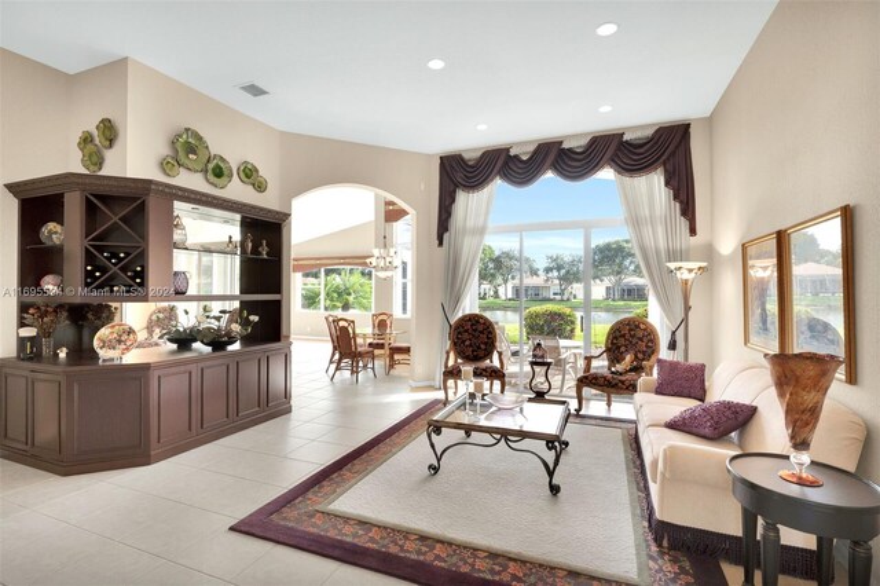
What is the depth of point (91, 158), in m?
3.920
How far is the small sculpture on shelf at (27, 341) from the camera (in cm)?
353.1
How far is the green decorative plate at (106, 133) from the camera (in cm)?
383.6
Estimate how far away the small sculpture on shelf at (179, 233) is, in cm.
397.5
